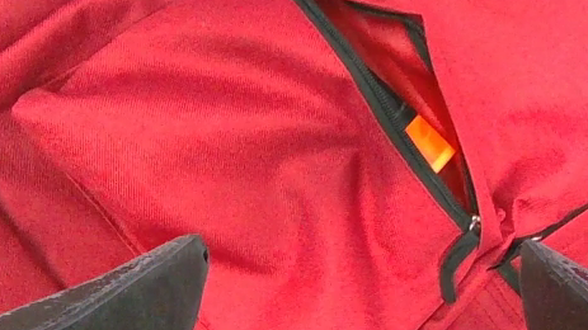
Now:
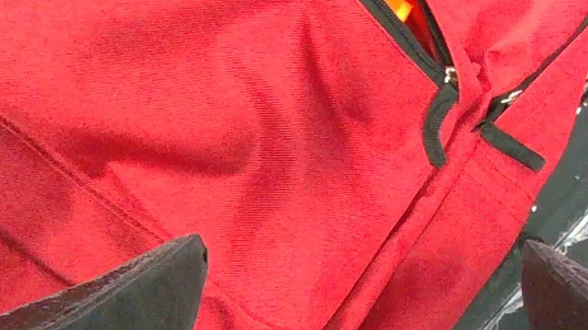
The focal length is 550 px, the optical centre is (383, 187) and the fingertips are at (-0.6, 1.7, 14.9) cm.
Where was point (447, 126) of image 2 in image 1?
[465, 264]
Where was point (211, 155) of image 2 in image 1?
[253, 258]
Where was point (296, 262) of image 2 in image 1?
out of view
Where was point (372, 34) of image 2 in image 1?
[409, 182]
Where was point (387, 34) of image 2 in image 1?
[420, 182]
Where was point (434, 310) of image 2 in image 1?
out of view
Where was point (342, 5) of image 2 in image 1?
[385, 154]
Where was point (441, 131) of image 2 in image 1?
[458, 268]
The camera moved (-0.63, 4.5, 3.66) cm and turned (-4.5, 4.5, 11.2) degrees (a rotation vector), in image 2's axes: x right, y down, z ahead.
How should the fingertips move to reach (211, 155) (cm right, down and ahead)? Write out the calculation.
In image 1: (253, 258)
Lens distortion: small
Corrected for the turn = (253, 258) rotated by (4.5, -4.5, -11.2) degrees = (220, 244)
Parallax in y = 244 − 155 = 89 px
Pixels from centre = 244 − 187 = 57 px
Depth = (focal length × move down − pixels from centre × move ahead) ÷ parallax = (550 × 4.5 − 57 × 3.66) ÷ 89 = (2475 − 208.62) ÷ 89 = 2266.38 ÷ 89 = 25.5 cm
Right of the camera = (x − centre x) × depth ÷ focal length = (211 − 383) × 25.5 ÷ 550 = -8.0 cm
Down from the camera = (y − centre y) × depth ÷ focal length = (155 − 187) × 25.5 ÷ 550 = -1.5 cm
Offset = (right, down, depth) − fingertips = (-8.0, -1.5, 25.5) − (-0.6, 1.7, 14.9) = (-7.4, -3.2, 10.6) cm
Between the fingers? no
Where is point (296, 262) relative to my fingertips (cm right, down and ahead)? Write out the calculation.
In image 1: out of view, so can't triangulate
Depth by eye ≈ 26.2 cm
Right of the camera = (x − centre x) × depth ÷ focal length = (296 − 383) × 26.2 ÷ 550 = -4.1 cm
Down from the camera = (y − centre y) × depth ÷ focal length = (262 − 187) × 26.2 ÷ 550 = 3.6 cm
Offset = (right, down, depth) − fingertips = (-4.1, 3.6, 26.2) − (-0.6, 1.7, 14.9) = (-3.5, 1.9, 11.3) cm
Between the fingers? no
